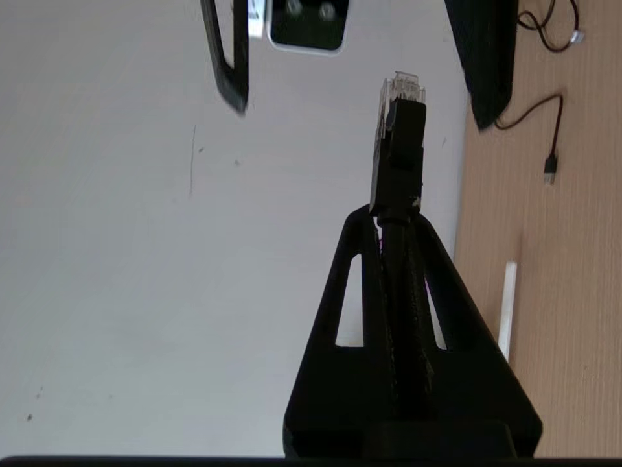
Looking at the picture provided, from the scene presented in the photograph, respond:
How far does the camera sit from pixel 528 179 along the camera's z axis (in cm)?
45.5

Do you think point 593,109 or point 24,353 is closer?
point 593,109

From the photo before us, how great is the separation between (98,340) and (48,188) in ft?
0.619

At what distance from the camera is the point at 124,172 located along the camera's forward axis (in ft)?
1.756

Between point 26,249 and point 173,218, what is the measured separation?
0.541 feet

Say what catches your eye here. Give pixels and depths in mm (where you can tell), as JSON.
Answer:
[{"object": "white antenna", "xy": [506, 311], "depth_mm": 428}, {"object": "plug", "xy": [403, 139]}]

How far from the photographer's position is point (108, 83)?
1.784 ft

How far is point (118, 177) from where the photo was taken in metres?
0.534

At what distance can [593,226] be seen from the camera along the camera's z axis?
0.359 metres

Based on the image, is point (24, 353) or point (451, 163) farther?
point (451, 163)

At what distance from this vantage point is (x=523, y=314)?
43.1 centimetres

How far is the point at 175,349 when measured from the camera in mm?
523

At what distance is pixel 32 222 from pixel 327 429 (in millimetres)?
557

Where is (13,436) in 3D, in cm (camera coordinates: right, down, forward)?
(-32.9, 22.5, 49.3)

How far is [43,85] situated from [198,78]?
0.178 m

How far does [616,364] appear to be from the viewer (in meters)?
0.316

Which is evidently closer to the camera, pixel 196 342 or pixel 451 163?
pixel 196 342

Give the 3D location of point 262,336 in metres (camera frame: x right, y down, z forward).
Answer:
(-0.061, 0.129, 0.537)
